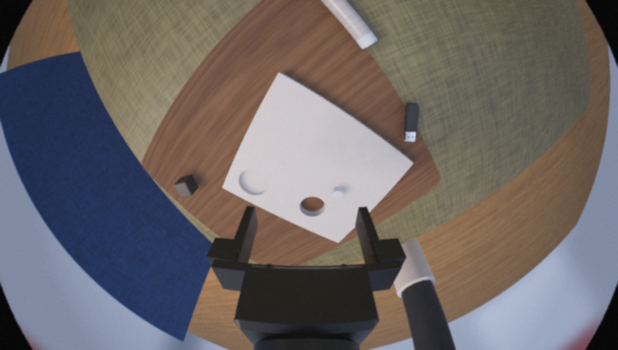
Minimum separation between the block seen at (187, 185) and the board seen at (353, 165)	4.4 centimeters
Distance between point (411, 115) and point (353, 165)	8.4 centimeters
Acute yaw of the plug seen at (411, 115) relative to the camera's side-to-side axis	85°
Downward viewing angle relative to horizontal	61°
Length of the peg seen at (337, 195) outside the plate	0.9 centimeters
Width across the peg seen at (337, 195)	1.2 centimeters
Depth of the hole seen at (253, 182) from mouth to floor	0.6 centimeters
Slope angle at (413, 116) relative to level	0°
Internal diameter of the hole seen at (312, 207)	3.2 centimeters
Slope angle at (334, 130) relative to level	0°
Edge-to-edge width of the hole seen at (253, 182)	3.7 centimeters
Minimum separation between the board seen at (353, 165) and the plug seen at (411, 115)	1.3 centimeters
